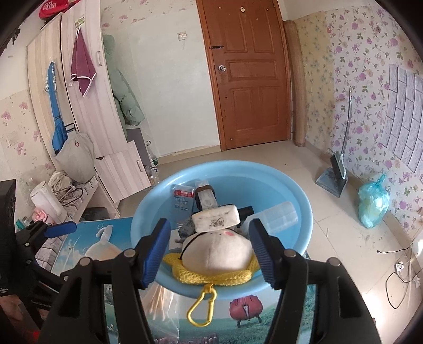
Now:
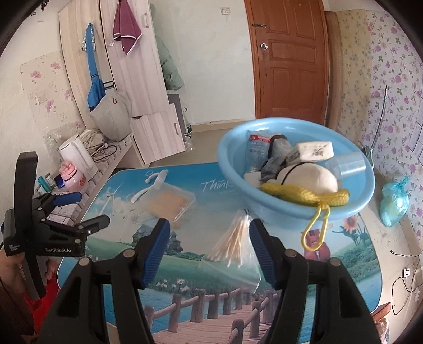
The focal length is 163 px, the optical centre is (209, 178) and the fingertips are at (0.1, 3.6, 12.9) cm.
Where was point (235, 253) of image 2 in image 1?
[158, 309]
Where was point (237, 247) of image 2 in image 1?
[159, 303]
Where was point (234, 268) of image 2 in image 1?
[158, 321]
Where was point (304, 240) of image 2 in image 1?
[189, 317]
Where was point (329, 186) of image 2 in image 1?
[223, 264]
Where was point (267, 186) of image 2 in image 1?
[168, 259]
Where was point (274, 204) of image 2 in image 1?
[163, 282]
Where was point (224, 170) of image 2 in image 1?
[132, 240]
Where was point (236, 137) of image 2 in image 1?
[158, 196]
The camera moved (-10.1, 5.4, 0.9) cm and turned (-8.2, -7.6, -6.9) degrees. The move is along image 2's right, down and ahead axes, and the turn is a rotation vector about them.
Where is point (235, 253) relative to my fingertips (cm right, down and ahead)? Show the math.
In image 1: (158, 309)
Lens distortion: too large to triangulate
Depth by eye ≈ 19.5 cm
Right of the camera ≈ 3.3 cm
Down from the camera ≈ 9.8 cm
Offset = (right, down, depth) − fingertips = (3.3, 9.8, 19.5) − (0.1, 3.6, 12.9) = (3.2, 6.2, 6.6) cm
Between the fingers? no
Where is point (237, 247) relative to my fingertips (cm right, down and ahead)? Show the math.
In image 1: (159, 303)
Lens distortion: too large to triangulate
Depth by eye ≈ 19.6 cm
Right of the camera ≈ 3.6 cm
Down from the camera ≈ 8.9 cm
Offset = (right, down, depth) − fingertips = (3.6, 8.9, 19.6) − (0.1, 3.6, 12.9) = (3.5, 5.3, 6.7) cm
Between the fingers? no
